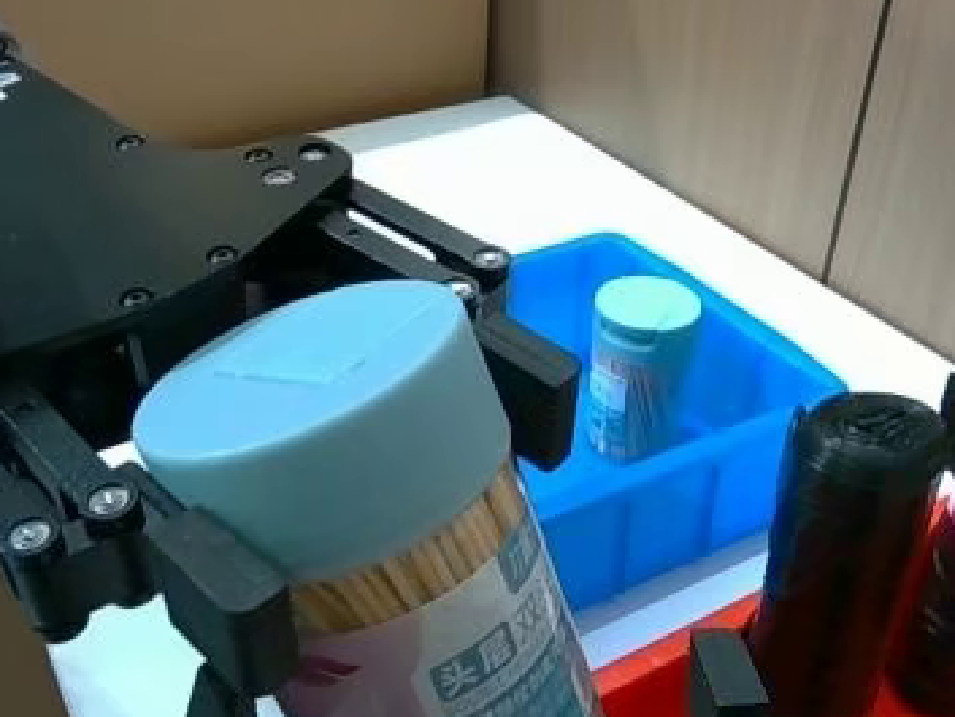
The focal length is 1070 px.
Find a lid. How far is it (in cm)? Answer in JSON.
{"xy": [334, 428], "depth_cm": 12.9}
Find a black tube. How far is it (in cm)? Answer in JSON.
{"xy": [864, 461], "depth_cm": 27.7}
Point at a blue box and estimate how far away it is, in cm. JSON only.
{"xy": [623, 523], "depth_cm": 42.3}
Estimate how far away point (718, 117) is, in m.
0.72
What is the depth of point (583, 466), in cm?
51.9
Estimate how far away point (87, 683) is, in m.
0.41
